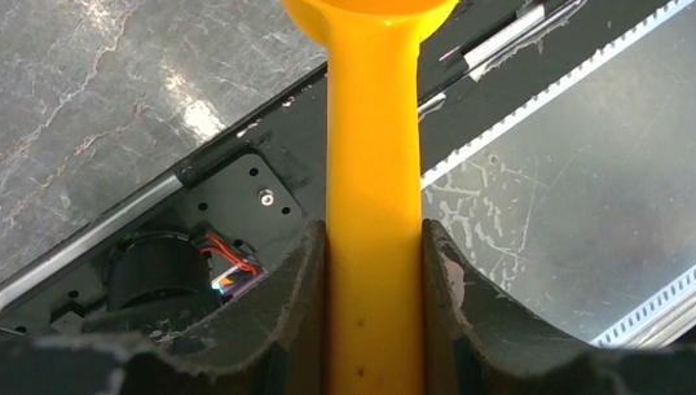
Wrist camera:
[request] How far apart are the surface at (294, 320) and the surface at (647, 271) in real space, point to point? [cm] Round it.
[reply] About 63 centimeters.
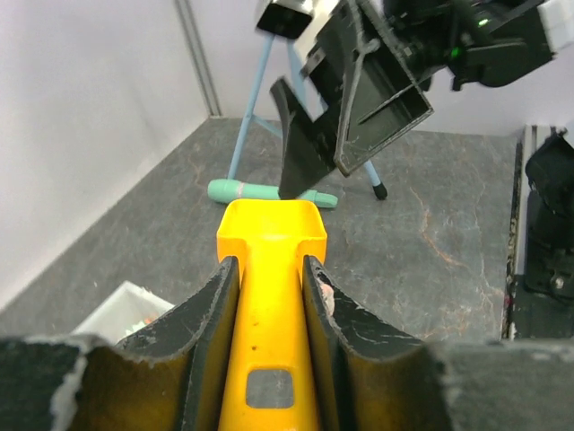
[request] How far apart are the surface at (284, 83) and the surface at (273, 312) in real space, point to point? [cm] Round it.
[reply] About 27 centimeters.
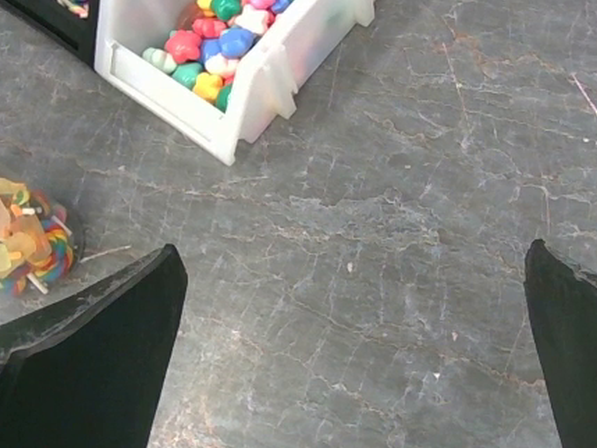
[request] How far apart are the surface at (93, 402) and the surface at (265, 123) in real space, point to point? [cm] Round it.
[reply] About 31 centimeters.
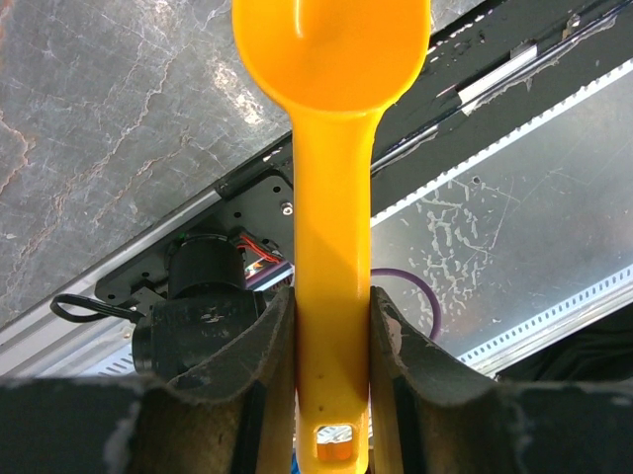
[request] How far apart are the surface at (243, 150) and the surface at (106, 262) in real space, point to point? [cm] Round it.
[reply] About 16 centimeters.
